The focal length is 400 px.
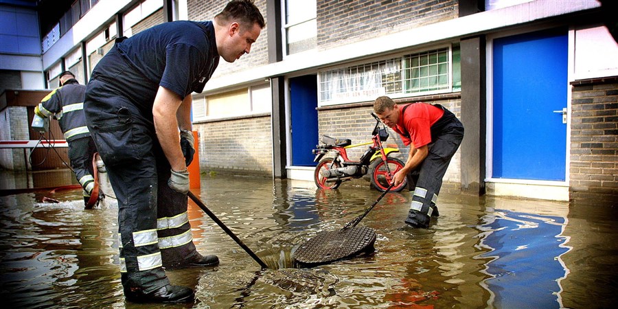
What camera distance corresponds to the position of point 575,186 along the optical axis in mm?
5672

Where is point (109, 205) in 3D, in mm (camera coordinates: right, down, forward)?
(-3264, 837, 6602)

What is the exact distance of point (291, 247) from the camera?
3822 mm

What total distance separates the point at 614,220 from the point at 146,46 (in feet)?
16.7

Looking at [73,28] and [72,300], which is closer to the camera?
[72,300]

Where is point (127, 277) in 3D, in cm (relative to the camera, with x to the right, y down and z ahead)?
(-114, 77, 253)

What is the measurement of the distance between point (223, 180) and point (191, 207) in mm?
4184

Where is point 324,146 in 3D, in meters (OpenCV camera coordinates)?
(0.32, -0.16, 8.27)

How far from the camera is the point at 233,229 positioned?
466cm

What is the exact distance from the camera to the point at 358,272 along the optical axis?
300 centimetres

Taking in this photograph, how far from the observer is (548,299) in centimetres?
243

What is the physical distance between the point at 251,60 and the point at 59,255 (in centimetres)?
815

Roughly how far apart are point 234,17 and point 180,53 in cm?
47

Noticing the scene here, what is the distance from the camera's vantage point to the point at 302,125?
1034 centimetres

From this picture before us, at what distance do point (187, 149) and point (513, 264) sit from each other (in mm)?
2610

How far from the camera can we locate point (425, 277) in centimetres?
287

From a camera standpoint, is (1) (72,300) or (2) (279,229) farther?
(2) (279,229)

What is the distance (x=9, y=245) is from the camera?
4.09 metres

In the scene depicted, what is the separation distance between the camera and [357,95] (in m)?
8.46

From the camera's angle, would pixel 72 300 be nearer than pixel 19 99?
Yes

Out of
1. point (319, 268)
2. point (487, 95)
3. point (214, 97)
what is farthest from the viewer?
point (214, 97)

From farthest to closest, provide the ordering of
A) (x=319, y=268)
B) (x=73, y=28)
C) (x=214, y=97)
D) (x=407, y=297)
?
(x=73, y=28) → (x=214, y=97) → (x=319, y=268) → (x=407, y=297)

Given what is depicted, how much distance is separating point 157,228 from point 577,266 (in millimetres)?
3156
